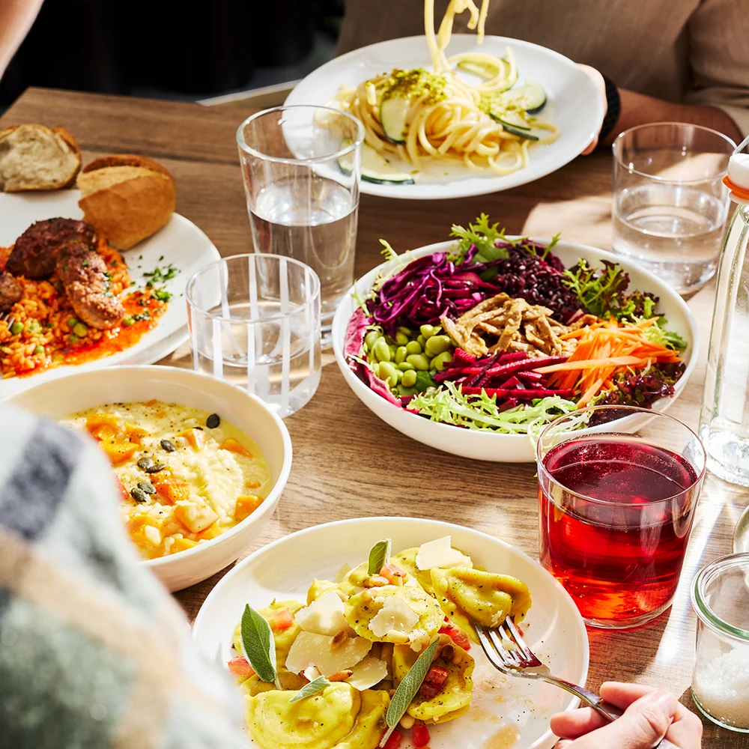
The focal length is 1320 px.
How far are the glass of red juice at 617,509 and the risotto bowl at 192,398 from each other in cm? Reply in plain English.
roughly 27.9 cm

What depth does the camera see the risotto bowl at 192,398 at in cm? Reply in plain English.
Roughly 81.4 cm from the viewpoint.

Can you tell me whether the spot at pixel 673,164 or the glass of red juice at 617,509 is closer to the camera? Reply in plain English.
the glass of red juice at 617,509

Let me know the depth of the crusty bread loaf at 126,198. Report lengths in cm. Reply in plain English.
About 100.3 cm from the camera.

